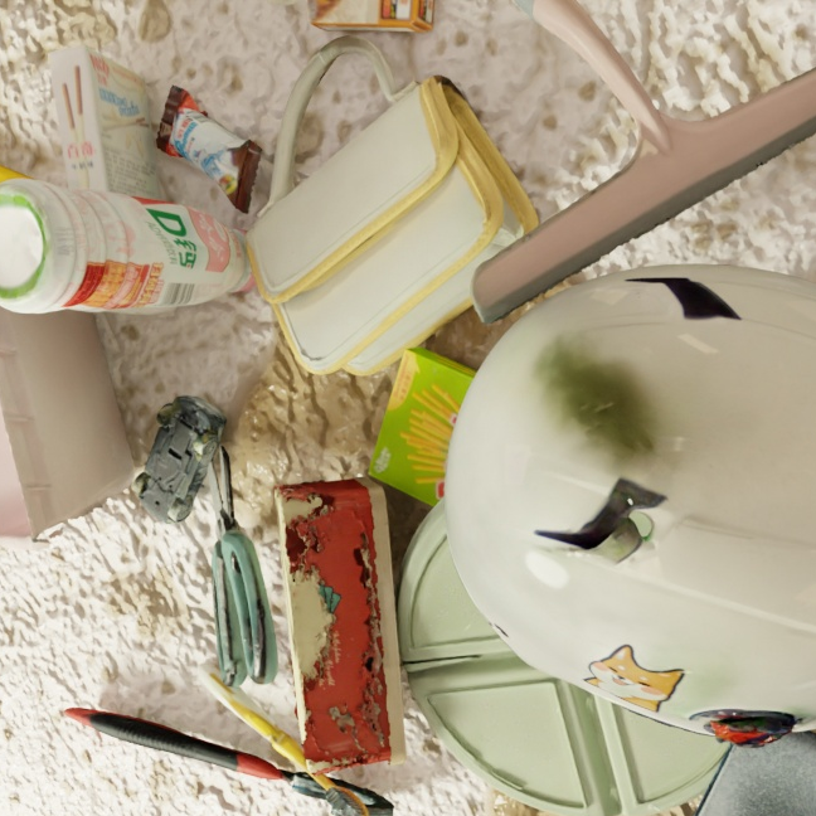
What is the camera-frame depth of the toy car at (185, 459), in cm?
77.2
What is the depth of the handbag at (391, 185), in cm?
68.4
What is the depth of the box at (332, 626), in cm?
69.4
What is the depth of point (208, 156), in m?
0.714
